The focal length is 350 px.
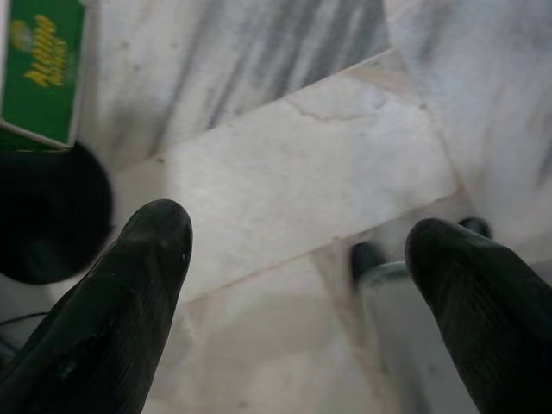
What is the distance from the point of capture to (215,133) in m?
0.662

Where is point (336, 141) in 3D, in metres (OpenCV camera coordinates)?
(0.105, -0.123, 0.649)

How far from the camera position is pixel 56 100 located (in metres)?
0.601

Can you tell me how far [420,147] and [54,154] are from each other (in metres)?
0.683

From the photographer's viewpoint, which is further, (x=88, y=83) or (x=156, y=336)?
(x=88, y=83)

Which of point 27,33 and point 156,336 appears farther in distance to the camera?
point 27,33

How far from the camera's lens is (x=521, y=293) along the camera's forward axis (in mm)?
63

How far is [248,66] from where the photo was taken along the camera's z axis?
0.655 m

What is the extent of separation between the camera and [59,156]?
65.6 cm

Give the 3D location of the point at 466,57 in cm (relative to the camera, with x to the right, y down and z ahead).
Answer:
(33.8, -27.3, 63.3)

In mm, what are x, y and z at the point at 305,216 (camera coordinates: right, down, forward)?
(48, 16, 656)

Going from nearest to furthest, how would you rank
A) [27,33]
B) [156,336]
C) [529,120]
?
[156,336], [27,33], [529,120]

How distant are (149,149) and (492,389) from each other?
686mm

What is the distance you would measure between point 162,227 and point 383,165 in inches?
23.91

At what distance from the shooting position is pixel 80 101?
2.203 ft

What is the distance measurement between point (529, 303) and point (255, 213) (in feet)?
1.988

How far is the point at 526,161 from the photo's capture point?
636 millimetres

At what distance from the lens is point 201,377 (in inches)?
26.92

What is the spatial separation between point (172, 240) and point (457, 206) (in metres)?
0.661

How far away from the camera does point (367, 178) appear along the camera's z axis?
2.128 feet

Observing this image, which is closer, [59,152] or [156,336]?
[156,336]

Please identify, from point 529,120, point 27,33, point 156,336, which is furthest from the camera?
point 529,120

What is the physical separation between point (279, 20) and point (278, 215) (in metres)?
0.364
